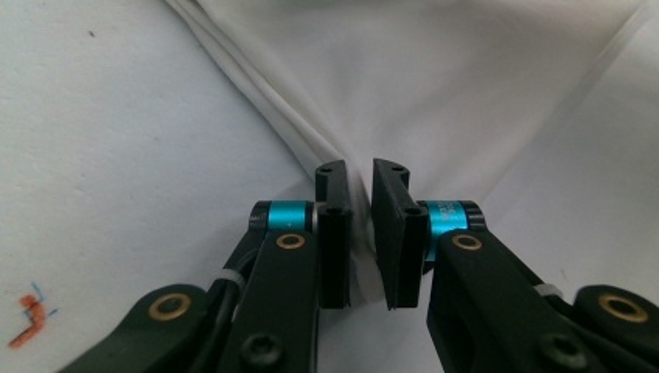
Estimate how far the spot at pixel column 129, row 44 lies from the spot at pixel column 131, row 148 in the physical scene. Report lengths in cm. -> 4.4 cm
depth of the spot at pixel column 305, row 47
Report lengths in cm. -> 13.2 cm
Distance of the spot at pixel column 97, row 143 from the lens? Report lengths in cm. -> 10.2 cm
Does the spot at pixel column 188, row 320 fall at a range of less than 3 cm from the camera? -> no
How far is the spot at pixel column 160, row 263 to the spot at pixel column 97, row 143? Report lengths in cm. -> 4.3 cm
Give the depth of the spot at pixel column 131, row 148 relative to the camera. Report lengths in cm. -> 10.4 cm
